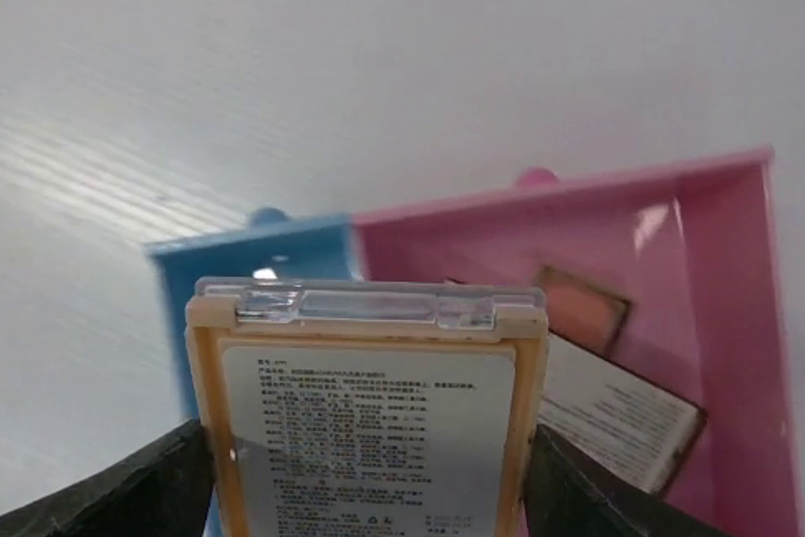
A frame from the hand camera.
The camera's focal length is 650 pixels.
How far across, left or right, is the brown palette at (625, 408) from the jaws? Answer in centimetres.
right by 10.4
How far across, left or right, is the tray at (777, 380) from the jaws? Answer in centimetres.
right by 14.7
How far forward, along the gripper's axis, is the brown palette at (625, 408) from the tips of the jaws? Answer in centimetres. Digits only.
8.0
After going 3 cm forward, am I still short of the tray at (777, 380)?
yes
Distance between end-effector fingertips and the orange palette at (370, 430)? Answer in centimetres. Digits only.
1.4
